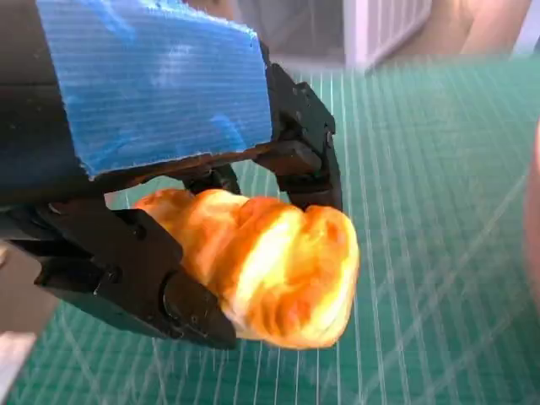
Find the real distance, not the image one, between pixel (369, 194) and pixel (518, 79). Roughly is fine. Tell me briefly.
approx 8 inches
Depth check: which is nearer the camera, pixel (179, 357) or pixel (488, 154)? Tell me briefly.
Closer: pixel (179, 357)
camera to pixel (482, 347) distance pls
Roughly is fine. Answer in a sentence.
It's about 6 inches away.
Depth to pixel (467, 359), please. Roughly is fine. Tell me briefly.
Maybe 6 inches.
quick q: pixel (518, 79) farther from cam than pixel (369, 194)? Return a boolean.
True
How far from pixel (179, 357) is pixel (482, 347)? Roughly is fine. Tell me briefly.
Approximately 6 inches.
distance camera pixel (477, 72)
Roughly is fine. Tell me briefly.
Approximately 13 inches.
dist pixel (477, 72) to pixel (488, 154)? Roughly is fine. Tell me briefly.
approx 5 inches
